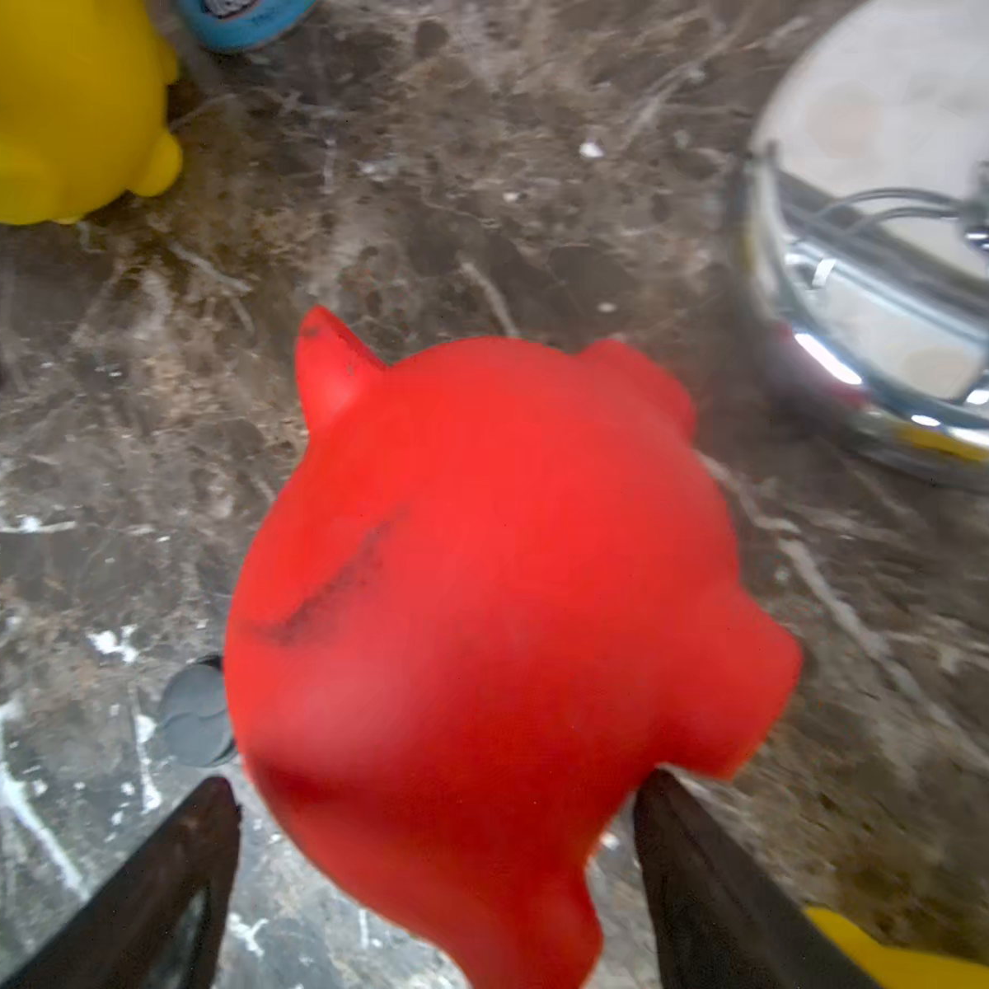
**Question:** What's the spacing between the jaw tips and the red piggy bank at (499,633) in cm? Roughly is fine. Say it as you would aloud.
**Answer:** three centimetres

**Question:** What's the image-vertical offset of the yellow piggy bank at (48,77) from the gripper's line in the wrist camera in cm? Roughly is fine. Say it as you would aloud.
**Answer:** twelve centimetres up

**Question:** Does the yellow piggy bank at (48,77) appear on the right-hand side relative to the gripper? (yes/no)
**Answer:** no

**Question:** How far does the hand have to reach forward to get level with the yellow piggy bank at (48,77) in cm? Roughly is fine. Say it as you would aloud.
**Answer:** sixteen centimetres

